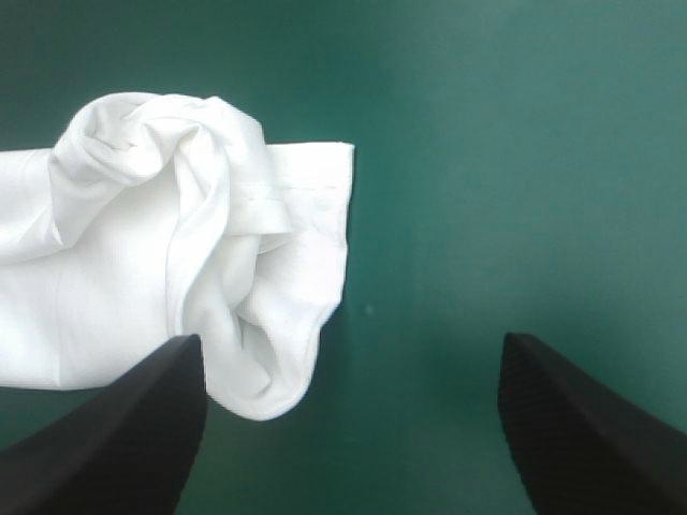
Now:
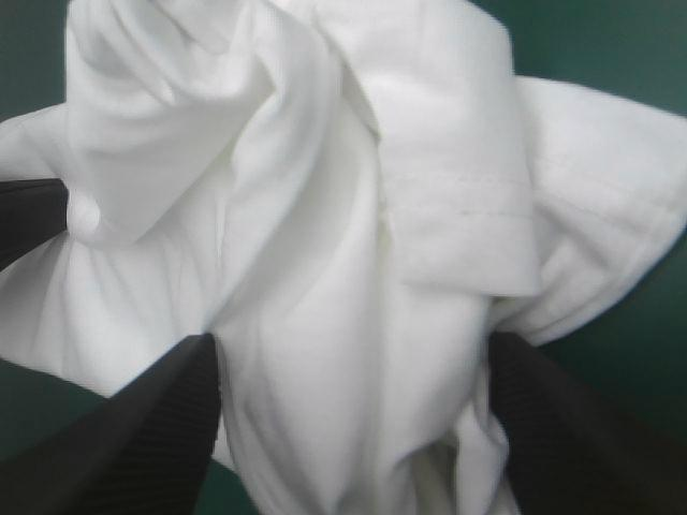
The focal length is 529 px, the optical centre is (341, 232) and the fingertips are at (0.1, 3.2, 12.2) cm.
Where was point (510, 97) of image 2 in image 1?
[265, 153]
